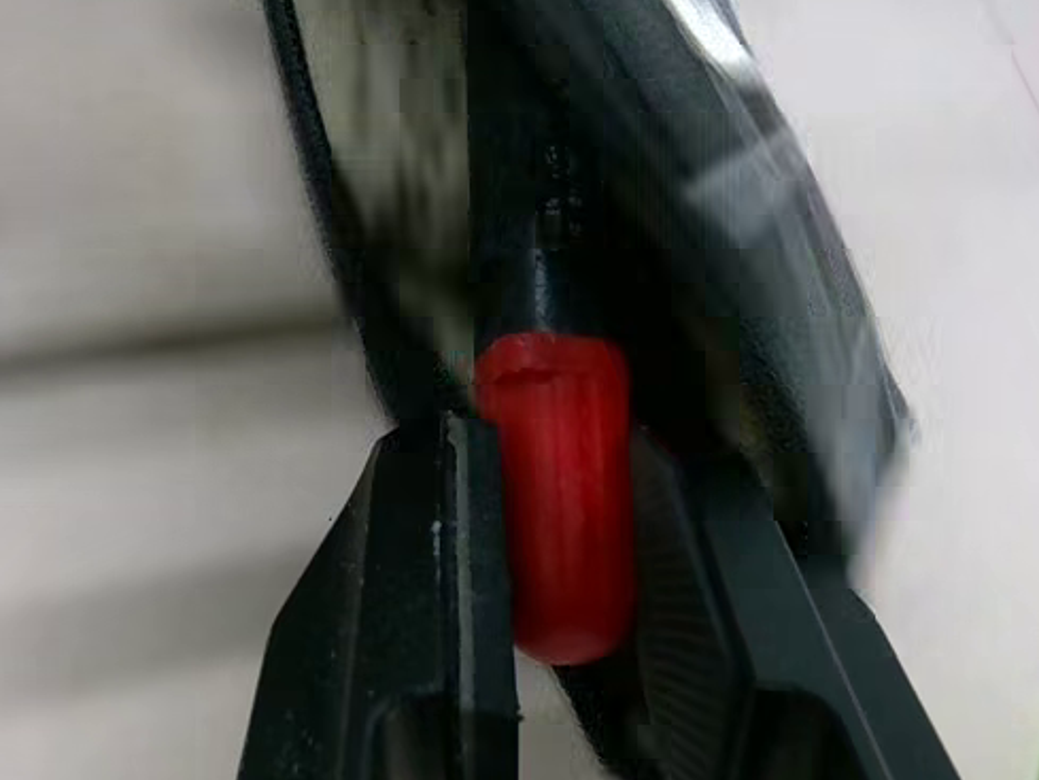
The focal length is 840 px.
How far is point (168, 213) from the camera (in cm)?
12.9
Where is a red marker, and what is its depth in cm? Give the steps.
Location: (553, 521)
Edges: (550, 333), (565, 664)
Apparent span = √((565 − 550)² + (664 − 333)²) = 331 px
True span ≈ 3.3 cm
Distance from the camera = focal length × true span ÷ apparent span = 840 × 3.3 ÷ 331 = 8.4 cm
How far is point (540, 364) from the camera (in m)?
0.086
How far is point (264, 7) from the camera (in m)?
0.144
